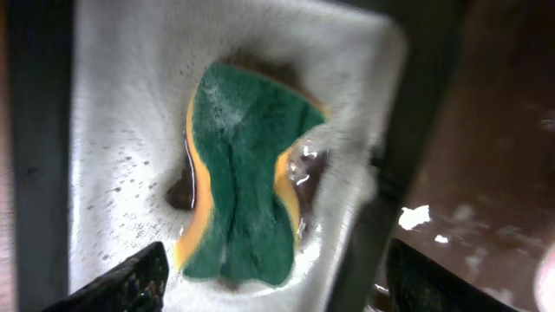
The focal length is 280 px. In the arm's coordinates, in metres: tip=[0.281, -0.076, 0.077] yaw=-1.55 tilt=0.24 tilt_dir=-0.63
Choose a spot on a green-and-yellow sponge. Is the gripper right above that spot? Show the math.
Green-and-yellow sponge: pixel (243, 173)
Going straight down, the gripper lands at: (262, 196)
Offset right in the picture ≈ -0.010 m
Offset up in the picture ≈ 0.012 m
Picture right, in the arm's axes = (cos(yaw), sin(yaw)) = (cos(-1.55), sin(-1.55)) = (0.021, -1.000)
Picture up, in the arm's axes = (-sin(yaw), cos(yaw)) = (1.000, 0.021)
Move = offset right × picture right + offset up × picture up = -0.010 × (0.021, -1.000) + 0.012 × (1.000, 0.021) = (0.012, 0.010) m
Goal = tip + move = (0.281, -0.076) + (0.012, 0.010) = (0.293, -0.066) m
Length of the move = √(0.012² + 0.010²) = 0.016 m
Lined up (within 0.02 m)? 0.016 < 0.02, so yes
